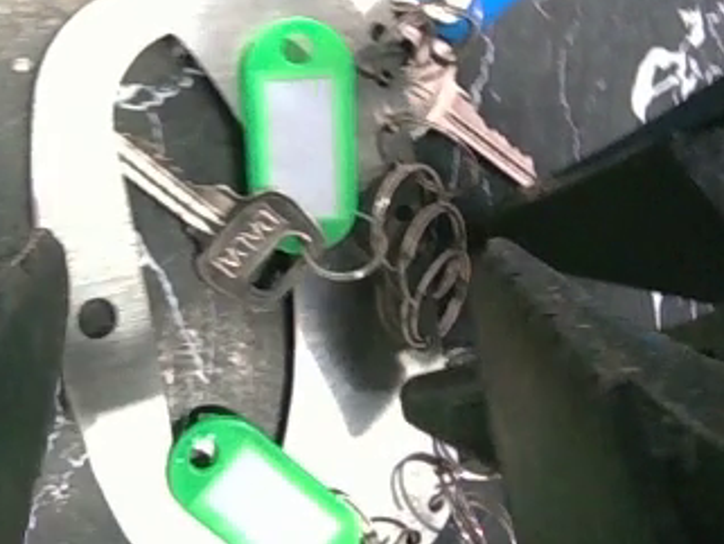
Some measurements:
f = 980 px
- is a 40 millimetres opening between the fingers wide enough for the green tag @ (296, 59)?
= Yep.
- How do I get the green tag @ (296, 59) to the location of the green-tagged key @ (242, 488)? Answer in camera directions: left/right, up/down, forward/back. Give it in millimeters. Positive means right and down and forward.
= [-11, +88, -2]
